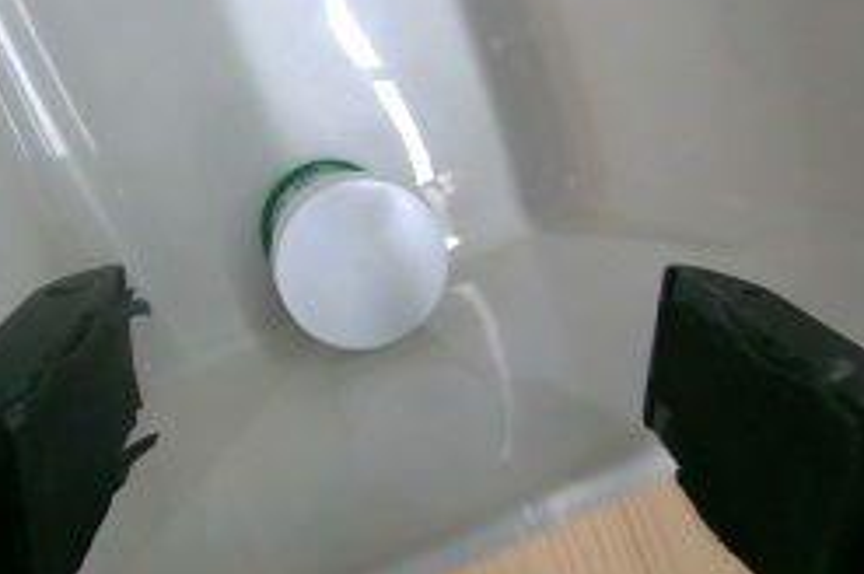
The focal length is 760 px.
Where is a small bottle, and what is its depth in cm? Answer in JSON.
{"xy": [351, 229], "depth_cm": 16.9}
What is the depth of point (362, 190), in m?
0.17
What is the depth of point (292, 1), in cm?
21.2
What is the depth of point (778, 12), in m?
0.15
